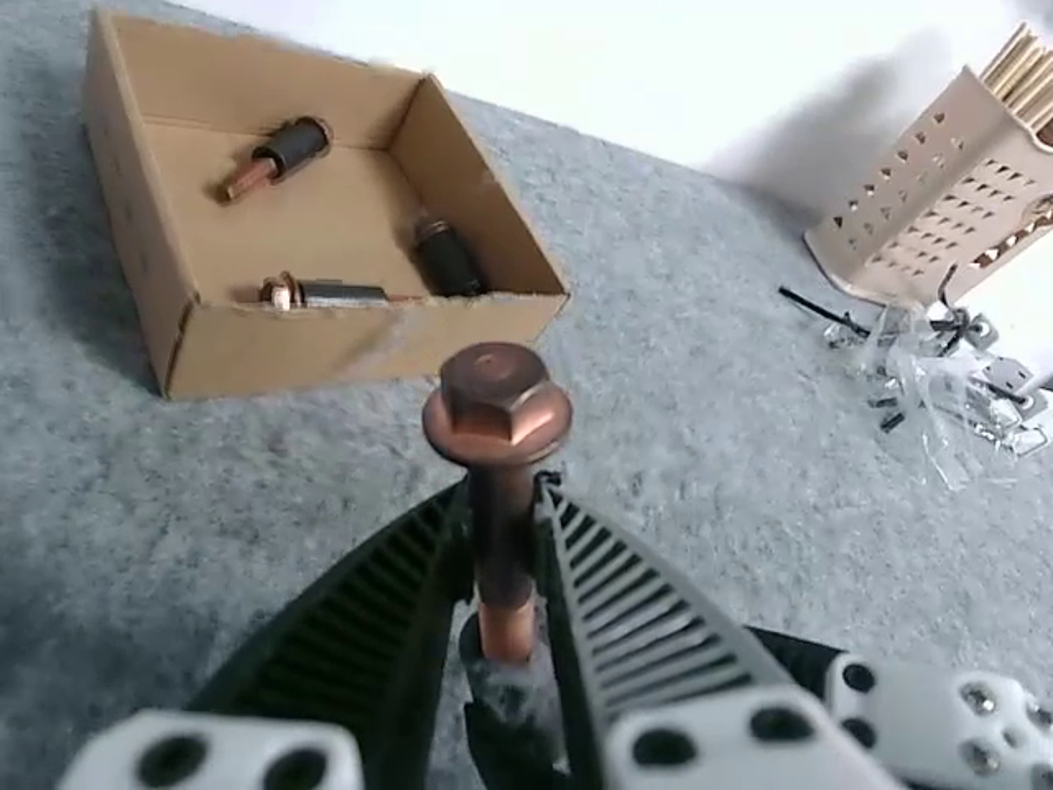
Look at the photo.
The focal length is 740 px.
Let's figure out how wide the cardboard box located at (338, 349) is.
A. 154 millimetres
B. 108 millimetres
A
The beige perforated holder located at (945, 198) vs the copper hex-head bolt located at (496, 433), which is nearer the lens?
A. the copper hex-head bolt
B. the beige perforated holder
A
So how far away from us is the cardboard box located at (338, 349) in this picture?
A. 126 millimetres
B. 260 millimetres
B
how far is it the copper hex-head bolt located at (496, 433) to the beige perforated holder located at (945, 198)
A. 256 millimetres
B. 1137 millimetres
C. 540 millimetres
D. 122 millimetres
C
